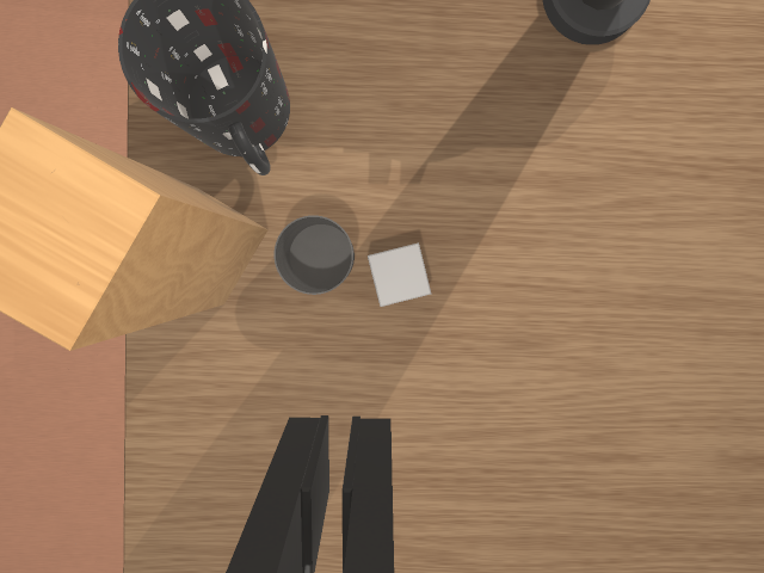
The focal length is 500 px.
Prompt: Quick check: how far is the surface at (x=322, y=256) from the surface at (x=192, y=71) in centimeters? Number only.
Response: 18.8

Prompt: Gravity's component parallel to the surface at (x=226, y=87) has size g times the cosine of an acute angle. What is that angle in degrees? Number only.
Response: 90

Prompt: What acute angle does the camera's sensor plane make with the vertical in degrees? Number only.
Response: 87

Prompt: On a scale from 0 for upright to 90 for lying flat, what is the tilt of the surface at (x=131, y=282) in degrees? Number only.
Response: 0

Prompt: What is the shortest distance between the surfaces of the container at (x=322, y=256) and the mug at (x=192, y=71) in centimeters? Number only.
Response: 4.3

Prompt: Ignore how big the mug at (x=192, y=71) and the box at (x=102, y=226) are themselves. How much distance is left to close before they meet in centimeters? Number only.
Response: 3.4

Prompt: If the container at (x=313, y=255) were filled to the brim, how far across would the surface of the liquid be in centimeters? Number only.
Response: 5.7

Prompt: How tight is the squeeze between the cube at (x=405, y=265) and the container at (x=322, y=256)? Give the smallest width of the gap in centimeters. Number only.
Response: 1.1

